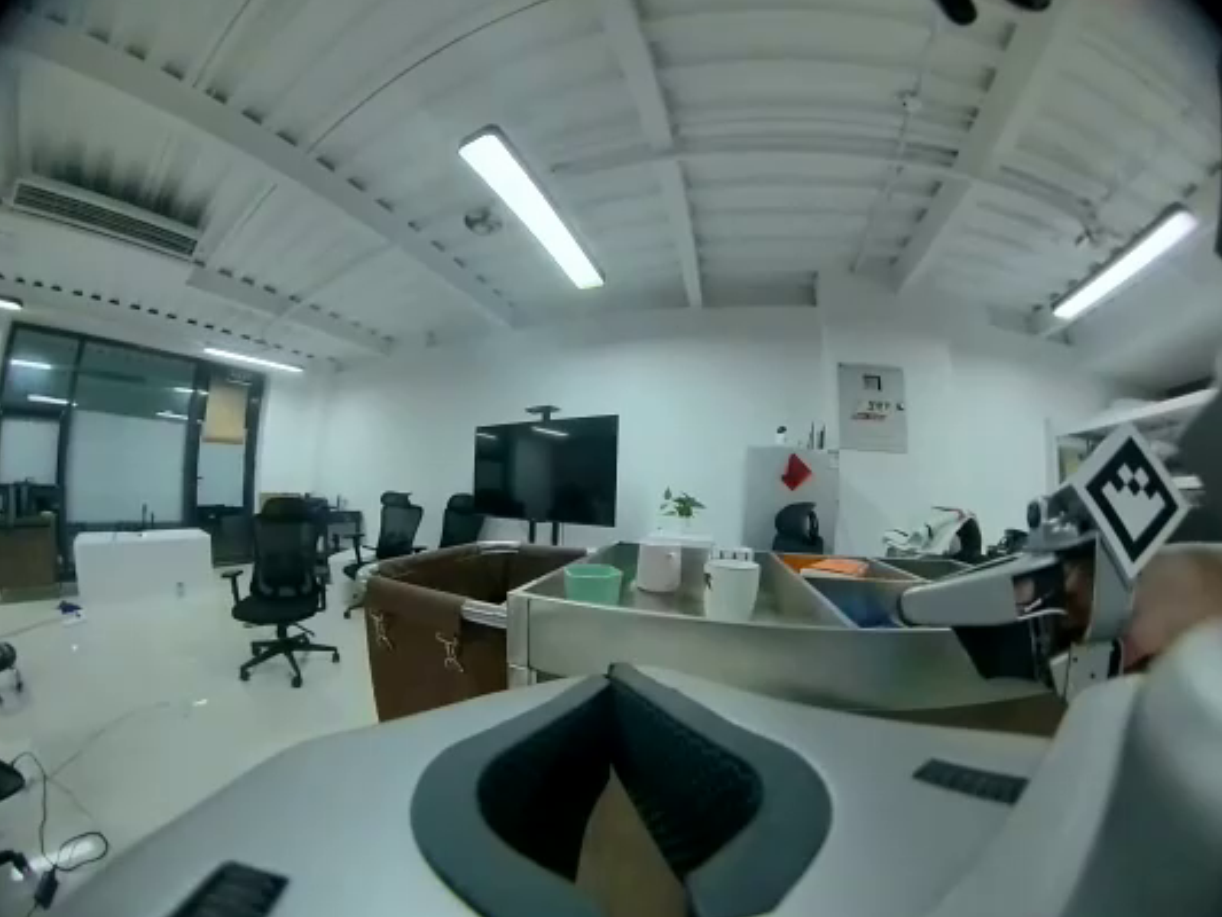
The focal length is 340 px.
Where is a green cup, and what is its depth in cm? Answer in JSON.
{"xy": [594, 583], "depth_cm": 39.3}
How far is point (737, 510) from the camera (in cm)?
236.5
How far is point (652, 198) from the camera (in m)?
1.604
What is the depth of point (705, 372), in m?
2.440
